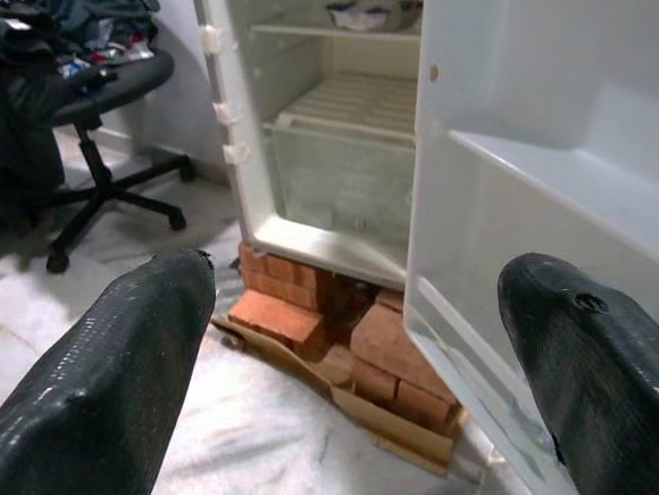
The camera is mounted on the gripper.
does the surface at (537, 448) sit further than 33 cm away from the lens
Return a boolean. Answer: true
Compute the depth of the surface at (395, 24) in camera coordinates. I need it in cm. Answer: 69.5 cm
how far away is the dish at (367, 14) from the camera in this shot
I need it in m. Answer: 0.691 m
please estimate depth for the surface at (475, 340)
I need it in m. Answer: 0.558 m
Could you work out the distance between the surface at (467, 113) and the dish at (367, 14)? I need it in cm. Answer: 29.2 cm
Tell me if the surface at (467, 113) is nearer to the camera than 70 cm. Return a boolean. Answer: true
